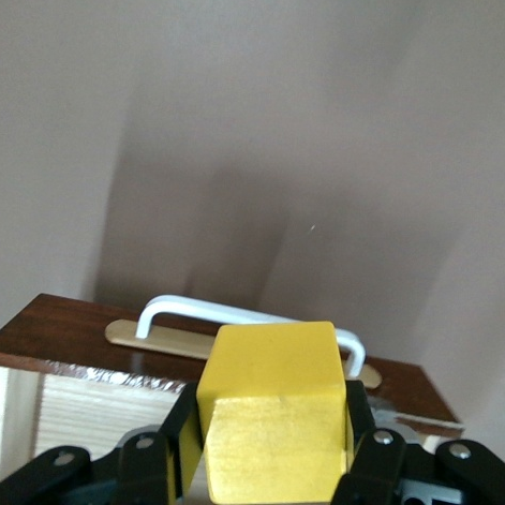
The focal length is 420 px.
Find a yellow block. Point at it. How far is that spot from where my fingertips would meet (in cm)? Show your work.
Where the fingertips would meet: pixel (274, 400), depth ≈ 16.4 cm
Yellow block: pixel (271, 395), depth ≈ 13.4 cm
Forward = object depth - fingertip depth = 13.4 - 16.4 = -3.0 cm
Right of the fingertips ≈ 0.1 cm
Down from the fingertips ≈ -1.2 cm
Straight-line distance = √(forward² + right² + down²) = √((-3.0)² + 0.1² + (-1.2)²) = 3.2 cm
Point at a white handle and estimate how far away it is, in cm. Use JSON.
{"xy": [168, 303], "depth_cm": 27.8}
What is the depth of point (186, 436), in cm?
12.7
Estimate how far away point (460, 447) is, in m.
0.10
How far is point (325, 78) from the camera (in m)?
0.37
